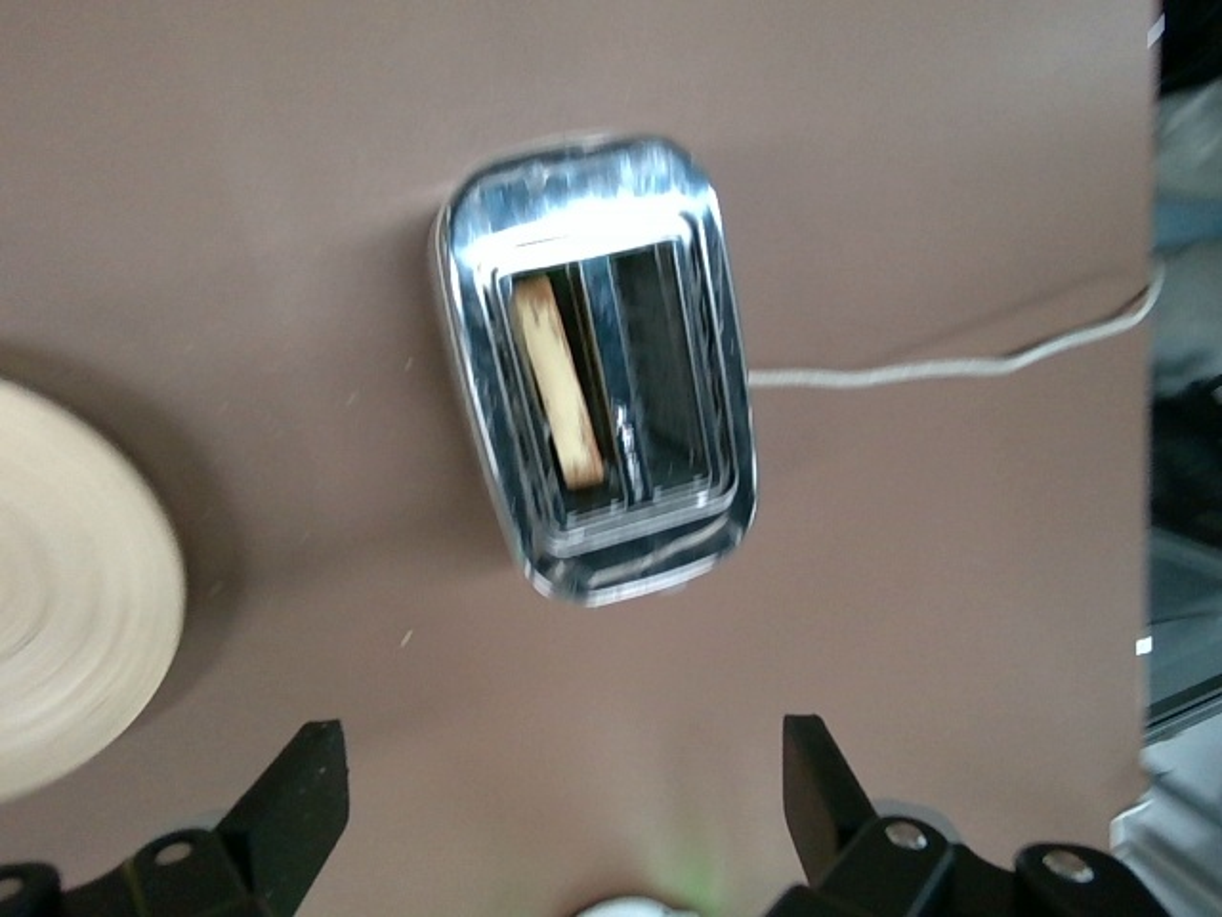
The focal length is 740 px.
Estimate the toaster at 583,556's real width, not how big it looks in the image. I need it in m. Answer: Probably around 0.156 m.
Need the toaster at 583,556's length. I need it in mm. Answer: I'd put the toaster at 583,556 at 249 mm.
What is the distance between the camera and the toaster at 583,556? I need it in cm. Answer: The camera is 41.8 cm from the toaster at 583,556.
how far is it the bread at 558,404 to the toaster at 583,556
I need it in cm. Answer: I'd say 8.9 cm.
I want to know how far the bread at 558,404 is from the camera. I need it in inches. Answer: It's about 15.5 in away.
